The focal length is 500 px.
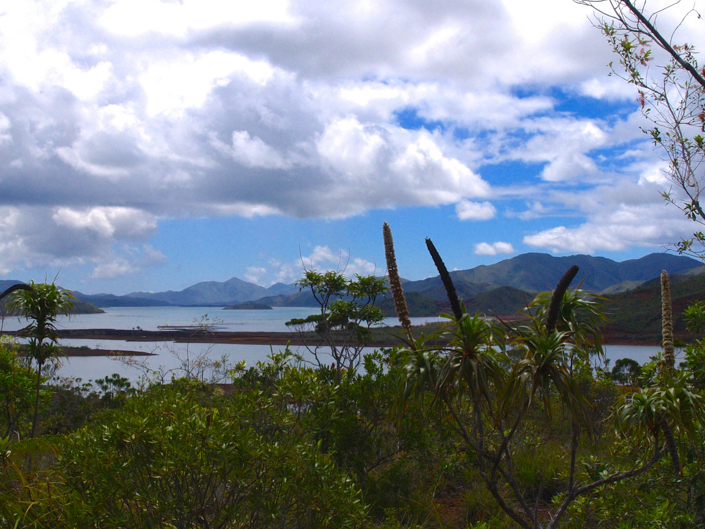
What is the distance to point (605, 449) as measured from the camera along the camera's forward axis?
9.89 meters

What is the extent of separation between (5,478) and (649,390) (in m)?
5.48

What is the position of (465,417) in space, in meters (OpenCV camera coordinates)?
(1.40, 1.90, 6.26)

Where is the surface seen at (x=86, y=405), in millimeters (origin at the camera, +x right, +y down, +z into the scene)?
(-8496, 4517, 15872)

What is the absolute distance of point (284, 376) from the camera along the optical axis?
16.0ft

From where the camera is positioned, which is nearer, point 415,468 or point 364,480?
point 364,480

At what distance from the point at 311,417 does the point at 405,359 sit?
1.39m

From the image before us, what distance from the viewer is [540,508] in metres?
7.88

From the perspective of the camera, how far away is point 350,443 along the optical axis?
6.57 meters

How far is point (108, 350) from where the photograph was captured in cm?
4518

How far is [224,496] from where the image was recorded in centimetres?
392

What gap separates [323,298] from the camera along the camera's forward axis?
38.3 ft

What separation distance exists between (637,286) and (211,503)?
4402cm

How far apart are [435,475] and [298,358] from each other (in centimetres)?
395

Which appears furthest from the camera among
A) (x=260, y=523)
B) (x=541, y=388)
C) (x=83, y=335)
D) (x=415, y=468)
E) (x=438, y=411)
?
(x=83, y=335)

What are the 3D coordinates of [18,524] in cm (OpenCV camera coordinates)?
(-257, 200, 380)

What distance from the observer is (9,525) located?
12.8 ft

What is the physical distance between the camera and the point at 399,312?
158 inches

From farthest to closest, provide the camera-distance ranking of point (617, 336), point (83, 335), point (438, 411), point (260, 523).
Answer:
point (83, 335) → point (617, 336) → point (438, 411) → point (260, 523)

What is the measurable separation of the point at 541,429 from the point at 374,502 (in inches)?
300

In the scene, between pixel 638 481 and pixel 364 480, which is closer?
pixel 638 481

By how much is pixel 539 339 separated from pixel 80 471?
3.60 meters
